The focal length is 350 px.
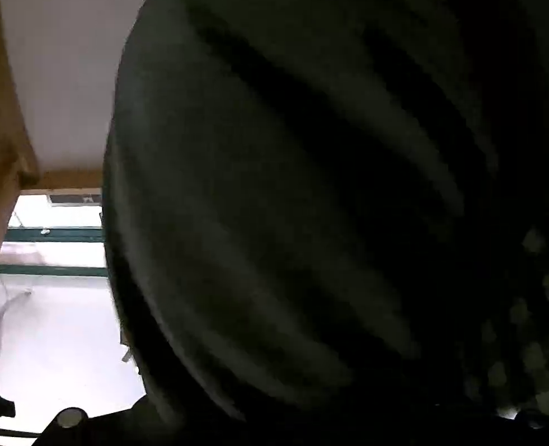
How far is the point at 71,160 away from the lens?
132.2cm

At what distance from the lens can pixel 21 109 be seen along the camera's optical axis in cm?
107.1

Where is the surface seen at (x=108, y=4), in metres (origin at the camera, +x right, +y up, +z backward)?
(-0.563, 0.729, -0.876)

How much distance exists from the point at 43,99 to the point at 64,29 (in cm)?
31.1

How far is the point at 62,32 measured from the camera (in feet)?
2.95

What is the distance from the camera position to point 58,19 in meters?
0.85

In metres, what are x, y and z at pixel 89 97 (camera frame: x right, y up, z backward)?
(-0.714, 0.488, -1.128)

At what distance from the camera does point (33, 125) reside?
1.14 m

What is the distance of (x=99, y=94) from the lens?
44.60 inches

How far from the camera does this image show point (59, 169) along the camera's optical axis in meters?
1.35

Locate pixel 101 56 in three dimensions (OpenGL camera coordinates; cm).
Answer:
(-62.6, 59.9, -102.0)

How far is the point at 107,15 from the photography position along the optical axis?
907 mm

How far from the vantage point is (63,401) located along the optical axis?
5.665ft
